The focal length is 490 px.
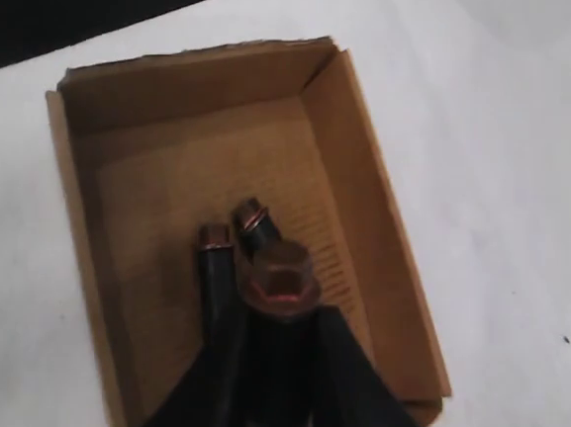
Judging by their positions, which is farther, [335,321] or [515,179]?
[515,179]

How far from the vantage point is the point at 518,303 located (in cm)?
29.3

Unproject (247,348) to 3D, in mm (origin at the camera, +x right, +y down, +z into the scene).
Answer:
(-8, 29, 106)

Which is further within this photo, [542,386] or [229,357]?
[542,386]

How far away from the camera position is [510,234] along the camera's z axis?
0.300 meters

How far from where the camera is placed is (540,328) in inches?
11.73

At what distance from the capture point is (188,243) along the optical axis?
0.206 metres

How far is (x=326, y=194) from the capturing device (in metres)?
0.244

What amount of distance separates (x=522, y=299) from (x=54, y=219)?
257mm

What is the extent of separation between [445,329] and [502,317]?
0.042 meters

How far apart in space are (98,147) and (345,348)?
14.1 centimetres

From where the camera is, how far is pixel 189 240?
20.6cm

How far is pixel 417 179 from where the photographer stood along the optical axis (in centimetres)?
27.4

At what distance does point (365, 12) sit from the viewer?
285 mm

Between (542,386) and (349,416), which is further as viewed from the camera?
(542,386)

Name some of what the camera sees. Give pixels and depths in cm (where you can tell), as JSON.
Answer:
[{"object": "box", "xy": [375, 228]}, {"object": "held bolt", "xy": [278, 284], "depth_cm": 10.4}]

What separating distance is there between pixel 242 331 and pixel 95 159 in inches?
4.84

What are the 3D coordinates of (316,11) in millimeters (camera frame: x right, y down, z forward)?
(17, -114, 272)
